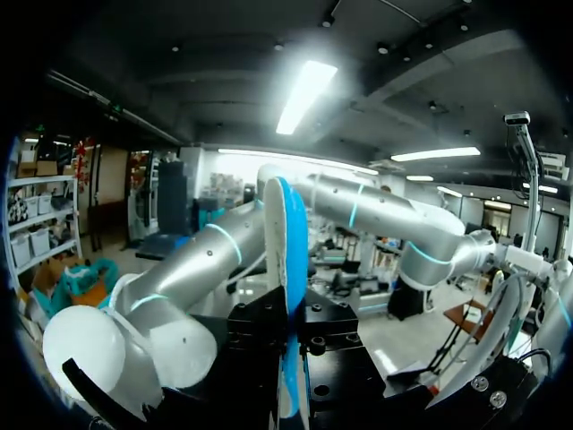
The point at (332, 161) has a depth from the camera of 5.29 metres.
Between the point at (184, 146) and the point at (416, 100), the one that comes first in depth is the point at (416, 100).
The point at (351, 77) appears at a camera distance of 1.92 metres.
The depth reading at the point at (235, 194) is 5.44 metres.
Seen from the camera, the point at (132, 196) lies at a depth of 2.97 metres.
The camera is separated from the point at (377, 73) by 1.64 metres.
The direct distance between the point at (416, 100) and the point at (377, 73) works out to 1.09 metres.
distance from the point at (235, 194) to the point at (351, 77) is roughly 4.47 metres
